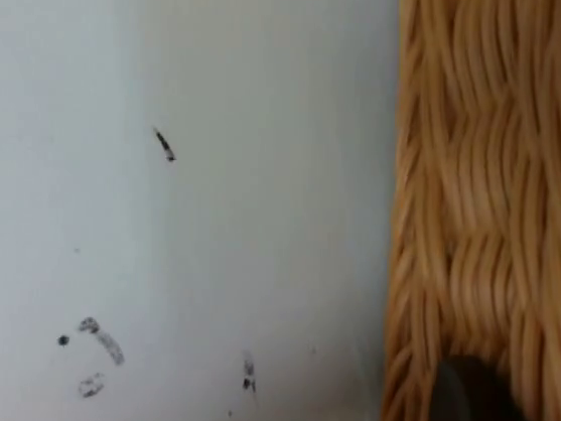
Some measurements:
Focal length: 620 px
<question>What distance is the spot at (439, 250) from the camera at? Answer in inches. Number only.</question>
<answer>5</answer>
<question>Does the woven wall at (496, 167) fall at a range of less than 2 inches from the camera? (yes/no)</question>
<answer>no</answer>
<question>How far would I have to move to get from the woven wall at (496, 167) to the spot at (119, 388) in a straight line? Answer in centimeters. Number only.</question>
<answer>8</answer>
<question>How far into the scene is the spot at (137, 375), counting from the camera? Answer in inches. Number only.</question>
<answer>5</answer>
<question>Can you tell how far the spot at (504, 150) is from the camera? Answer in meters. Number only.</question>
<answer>0.11</answer>
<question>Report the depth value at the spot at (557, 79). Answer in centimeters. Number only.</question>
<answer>10</answer>
